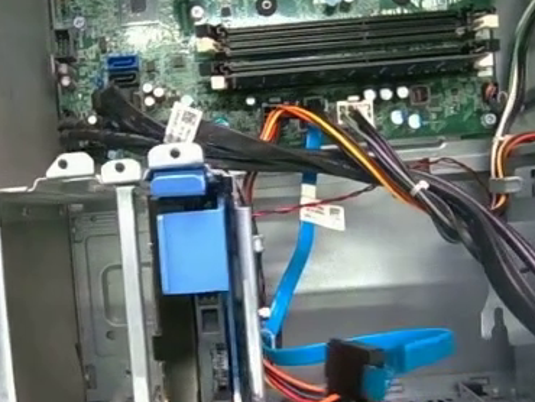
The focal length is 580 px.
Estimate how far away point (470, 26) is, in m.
0.304
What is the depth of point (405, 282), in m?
0.341
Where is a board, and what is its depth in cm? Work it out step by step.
Location: (120, 9)
Opposite edges: (52, 9), (488, 9)
Size in the image = 488 − 52 = 436 px
Physical size ≈ 23.9 cm
Depth = focal length × physical size / size in the image = 580 × 23.9 / 436 = 31.8 cm
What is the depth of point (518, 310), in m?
0.219
